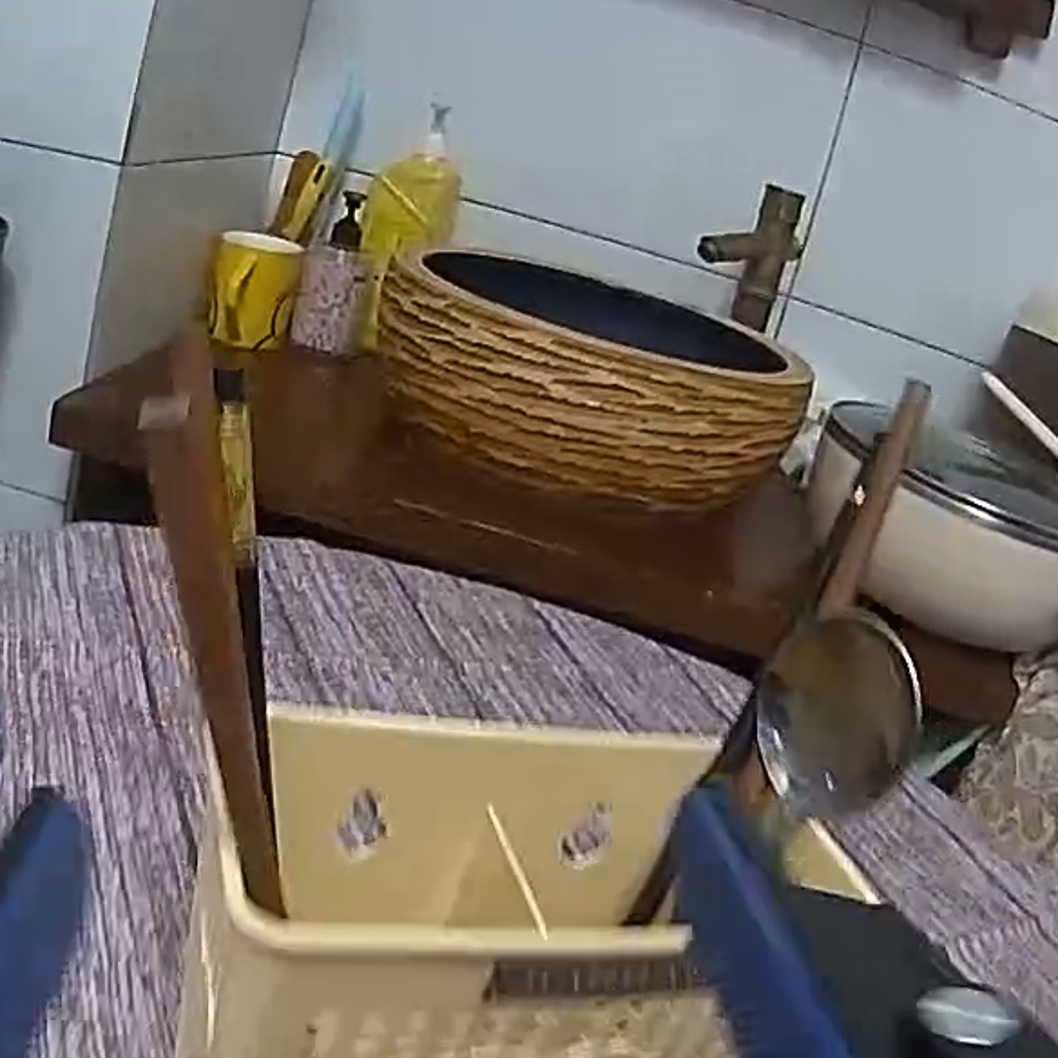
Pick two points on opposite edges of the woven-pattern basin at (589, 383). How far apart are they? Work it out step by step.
Actual size: about 34.8 cm
Edges: (377, 327), (782, 457)
Apparent size = sqrt((782 - 377)^2 + (457 - 327)^2) = 425 px
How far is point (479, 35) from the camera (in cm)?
112.3
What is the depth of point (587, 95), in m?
1.12
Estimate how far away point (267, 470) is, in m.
0.81
